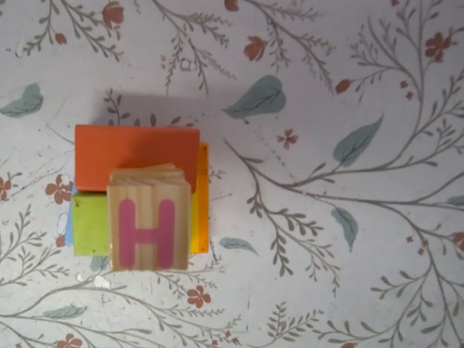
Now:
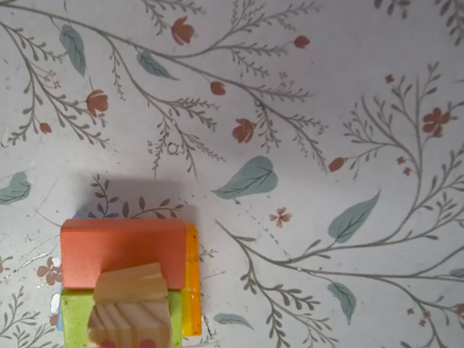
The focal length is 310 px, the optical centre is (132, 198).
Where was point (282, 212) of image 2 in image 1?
[289, 133]
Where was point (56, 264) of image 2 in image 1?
[66, 180]
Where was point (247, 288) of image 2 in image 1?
[253, 211]
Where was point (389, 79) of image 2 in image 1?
[394, 2]
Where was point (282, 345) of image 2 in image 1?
[285, 271]
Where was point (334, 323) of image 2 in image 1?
[336, 250]
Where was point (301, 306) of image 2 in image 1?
[305, 231]
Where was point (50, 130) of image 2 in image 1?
[65, 41]
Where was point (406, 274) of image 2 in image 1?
[406, 200]
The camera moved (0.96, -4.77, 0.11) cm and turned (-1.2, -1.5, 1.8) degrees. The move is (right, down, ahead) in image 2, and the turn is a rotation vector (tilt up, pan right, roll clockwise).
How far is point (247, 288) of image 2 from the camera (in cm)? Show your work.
Same point in image 1: (253, 211)
Lens distortion: small, but non-square pixels can throw off triangulation
Estimated depth: about 18.0 cm
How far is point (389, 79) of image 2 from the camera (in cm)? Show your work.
Same point in image 1: (394, 2)
Lens distortion: small, but non-square pixels can throw off triangulation
Estimated depth: about 15.4 cm
